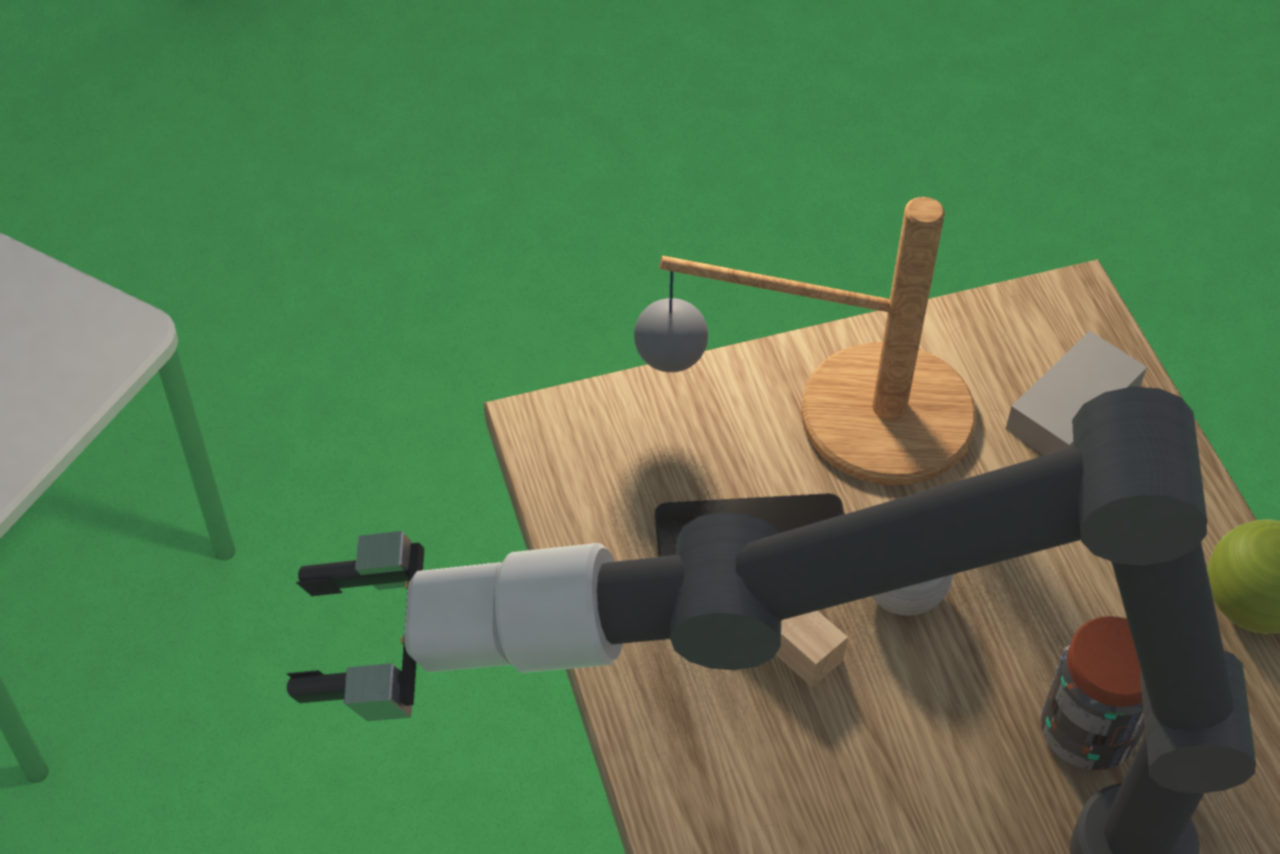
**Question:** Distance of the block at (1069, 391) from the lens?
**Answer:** Somewhere near 1.5 m.

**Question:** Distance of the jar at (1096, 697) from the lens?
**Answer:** Somewhere near 1.3 m.

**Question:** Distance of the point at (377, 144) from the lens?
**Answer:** Somewhere near 3.0 m.

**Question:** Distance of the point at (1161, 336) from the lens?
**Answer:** Somewhere near 2.8 m.

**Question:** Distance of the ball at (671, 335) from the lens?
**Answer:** Somewhere near 1.4 m.

